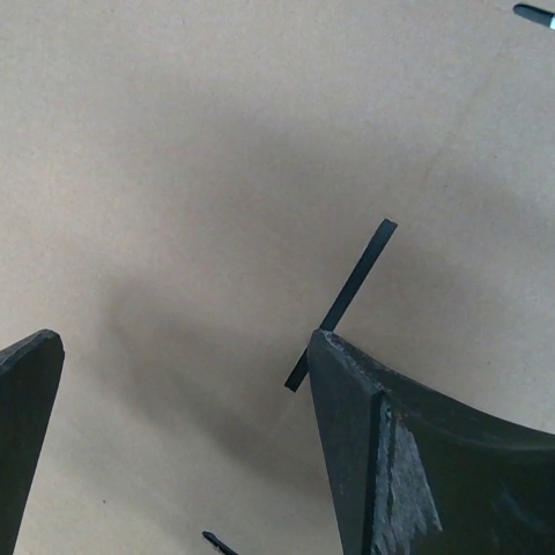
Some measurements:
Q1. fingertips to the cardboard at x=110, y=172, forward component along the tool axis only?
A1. Roughly 2.3 in

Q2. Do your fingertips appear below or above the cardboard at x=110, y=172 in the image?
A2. Below

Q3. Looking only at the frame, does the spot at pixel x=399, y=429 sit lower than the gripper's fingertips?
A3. Yes

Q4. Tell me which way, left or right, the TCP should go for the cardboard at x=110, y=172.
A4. Left

